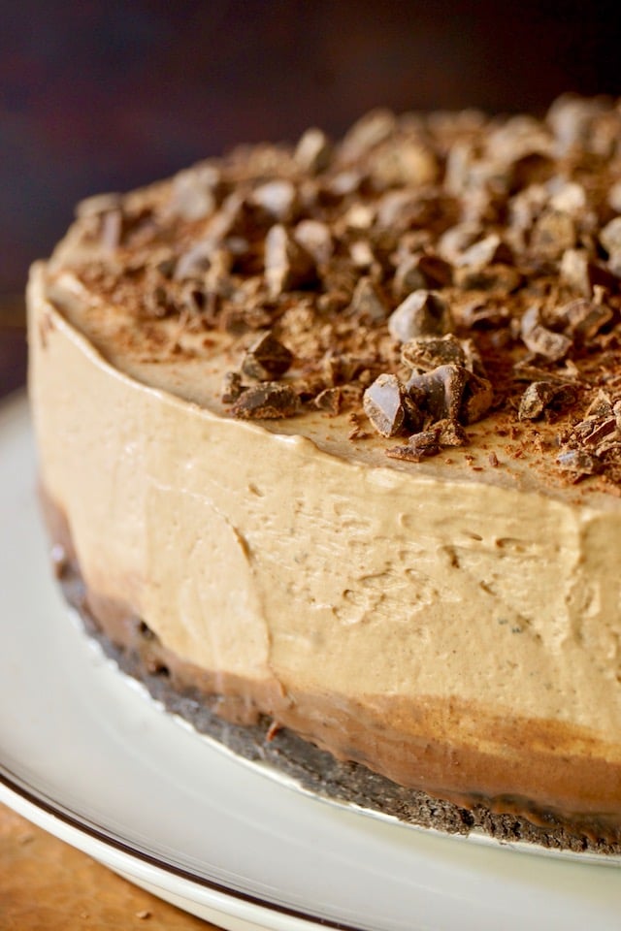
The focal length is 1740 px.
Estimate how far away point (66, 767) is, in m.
0.301
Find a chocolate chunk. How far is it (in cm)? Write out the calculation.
Position in the image: (286, 262)
Edge pixels: (276, 224), (293, 288)
Apparent size = √((293 - 276)² + (288 - 224)²) = 66 px
Actual size ≈ 1.2 cm
Depth = focal length · actual size / apparent size = 1740 · 1.2 / 66 = 31.6 cm
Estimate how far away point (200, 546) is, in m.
0.282
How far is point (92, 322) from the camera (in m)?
0.314
